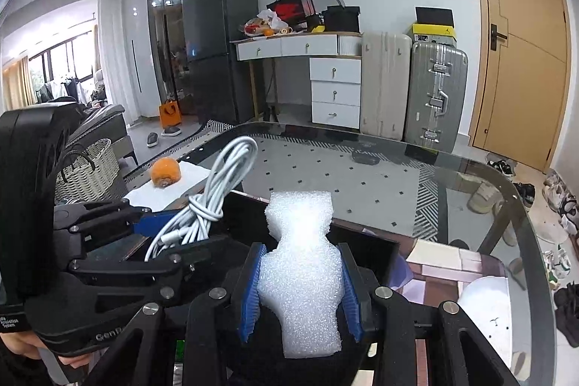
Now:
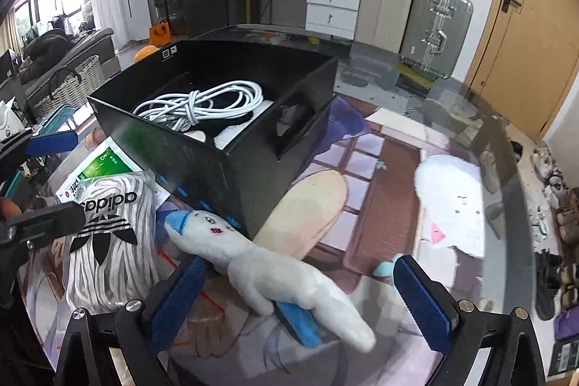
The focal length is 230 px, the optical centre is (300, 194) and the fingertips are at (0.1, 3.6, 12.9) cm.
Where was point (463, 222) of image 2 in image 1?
[495, 344]
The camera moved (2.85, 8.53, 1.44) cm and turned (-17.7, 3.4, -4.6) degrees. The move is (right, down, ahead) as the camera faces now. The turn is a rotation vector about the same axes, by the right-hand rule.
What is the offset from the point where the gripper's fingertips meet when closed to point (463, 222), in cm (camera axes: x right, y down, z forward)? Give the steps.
Match in image 1: (495, 344)
Lens distortion: too large to triangulate
Depth: about 15.3 cm
Right of the camera: about 13.5 cm
Down from the camera: about 2.3 cm
Offset = (right, down, depth) - fingertips = (13.5, 2.3, 15.3) - (0.1, 3.6, 12.9) = (13.4, -1.3, 2.4) cm
If I closed now, would that point be between the fingertips? no
